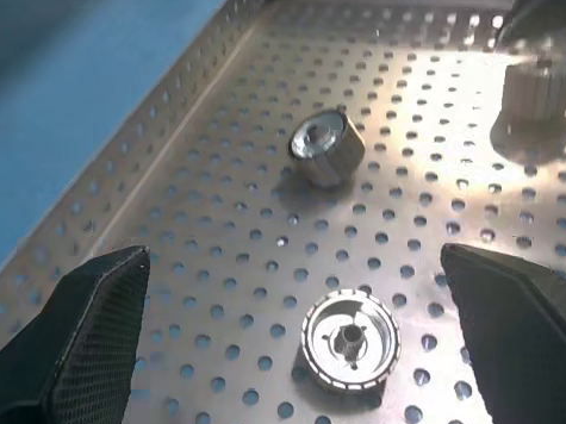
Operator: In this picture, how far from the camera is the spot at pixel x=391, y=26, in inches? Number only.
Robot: 13.2
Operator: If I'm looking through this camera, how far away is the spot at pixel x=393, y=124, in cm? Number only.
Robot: 27.1
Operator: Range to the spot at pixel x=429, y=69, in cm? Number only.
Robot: 30.0
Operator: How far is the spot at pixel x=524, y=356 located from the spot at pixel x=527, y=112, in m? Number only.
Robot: 0.211
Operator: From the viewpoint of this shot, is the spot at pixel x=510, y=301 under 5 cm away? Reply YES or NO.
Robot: NO
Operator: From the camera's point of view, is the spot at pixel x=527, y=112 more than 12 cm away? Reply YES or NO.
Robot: YES
